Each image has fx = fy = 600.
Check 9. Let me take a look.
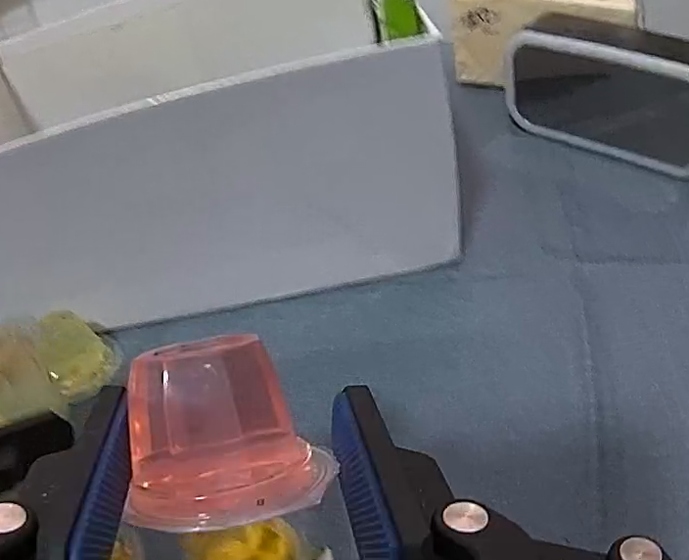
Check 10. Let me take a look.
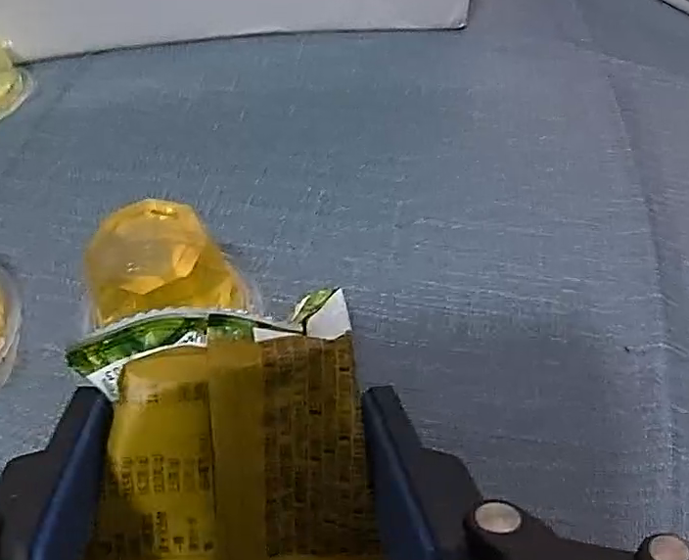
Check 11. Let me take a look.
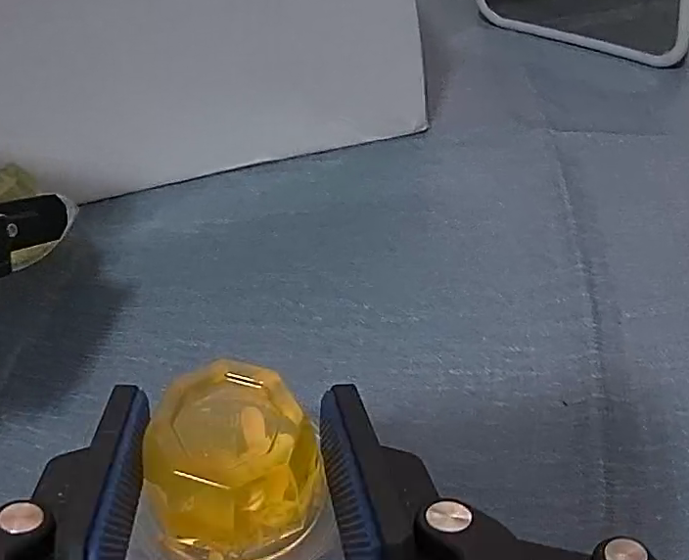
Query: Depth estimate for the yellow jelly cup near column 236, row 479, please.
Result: 3.9 inches.
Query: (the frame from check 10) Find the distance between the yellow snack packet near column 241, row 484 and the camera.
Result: 4.1 inches.
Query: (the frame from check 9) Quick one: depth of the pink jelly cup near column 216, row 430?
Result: 4.1 inches.
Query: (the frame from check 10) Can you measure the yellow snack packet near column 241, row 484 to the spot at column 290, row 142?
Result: 4.5 inches.
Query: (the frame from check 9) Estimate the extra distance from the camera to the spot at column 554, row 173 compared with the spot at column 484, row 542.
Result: 10.2 inches.
